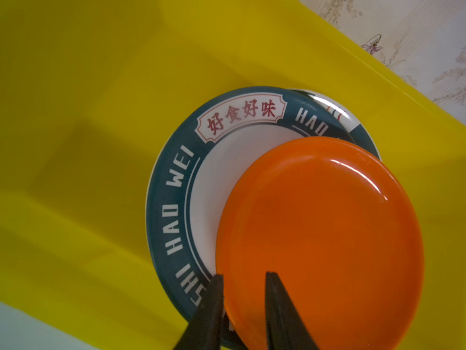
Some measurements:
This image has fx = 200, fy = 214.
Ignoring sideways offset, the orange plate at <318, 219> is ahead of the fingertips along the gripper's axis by 0.058 m.
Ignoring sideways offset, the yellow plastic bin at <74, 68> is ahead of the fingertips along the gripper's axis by 0.117 m.
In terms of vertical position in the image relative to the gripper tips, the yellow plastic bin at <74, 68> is further up.
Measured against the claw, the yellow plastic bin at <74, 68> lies left.
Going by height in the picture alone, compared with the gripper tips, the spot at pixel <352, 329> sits lower.
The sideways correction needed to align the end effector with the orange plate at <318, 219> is 0.057 m to the right.
